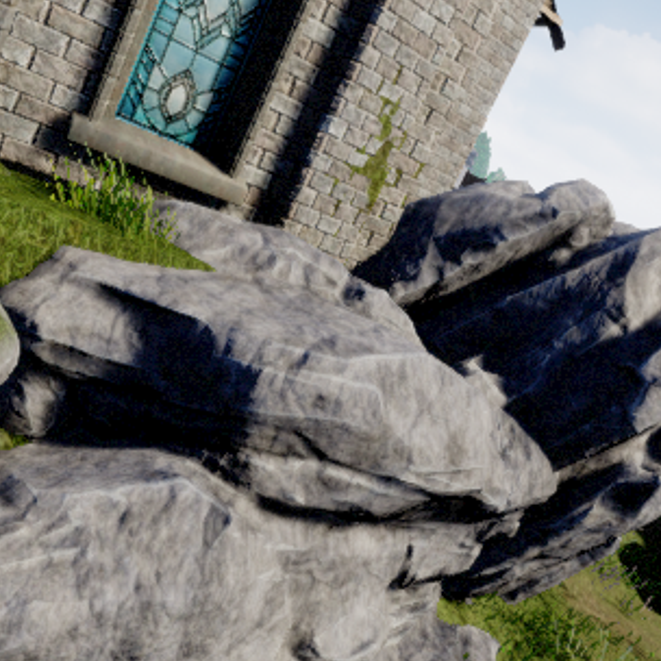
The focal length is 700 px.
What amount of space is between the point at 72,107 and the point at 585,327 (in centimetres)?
573

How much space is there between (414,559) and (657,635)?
822 cm

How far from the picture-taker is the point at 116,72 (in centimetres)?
574

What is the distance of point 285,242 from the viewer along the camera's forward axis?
6.34 metres

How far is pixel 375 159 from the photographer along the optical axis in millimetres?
7237

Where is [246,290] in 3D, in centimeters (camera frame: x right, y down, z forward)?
(-68, -34, 566)

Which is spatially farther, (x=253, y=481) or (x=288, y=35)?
(x=288, y=35)

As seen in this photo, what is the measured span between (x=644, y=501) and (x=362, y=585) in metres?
3.79

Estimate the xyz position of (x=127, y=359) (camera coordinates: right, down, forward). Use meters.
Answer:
(-1.39, 0.19, 4.79)

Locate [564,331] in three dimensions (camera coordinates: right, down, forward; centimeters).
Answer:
(263, -1, 783)

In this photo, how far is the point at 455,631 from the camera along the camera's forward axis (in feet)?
26.7

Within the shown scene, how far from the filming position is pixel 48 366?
477cm

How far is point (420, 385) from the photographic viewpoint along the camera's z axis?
18.0 feet

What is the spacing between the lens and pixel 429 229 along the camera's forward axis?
8.05 meters

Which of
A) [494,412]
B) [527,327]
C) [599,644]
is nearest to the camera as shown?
[494,412]

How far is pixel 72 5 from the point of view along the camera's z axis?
215 inches

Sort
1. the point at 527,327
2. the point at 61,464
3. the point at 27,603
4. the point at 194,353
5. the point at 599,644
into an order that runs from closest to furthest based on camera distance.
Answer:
1. the point at 27,603
2. the point at 61,464
3. the point at 194,353
4. the point at 527,327
5. the point at 599,644

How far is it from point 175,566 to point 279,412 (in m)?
1.14

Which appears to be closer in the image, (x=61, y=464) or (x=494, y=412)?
(x=61, y=464)

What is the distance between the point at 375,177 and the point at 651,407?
12.3ft

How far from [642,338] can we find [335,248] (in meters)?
3.57

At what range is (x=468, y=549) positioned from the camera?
7369 millimetres

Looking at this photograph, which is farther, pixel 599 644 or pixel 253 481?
pixel 599 644
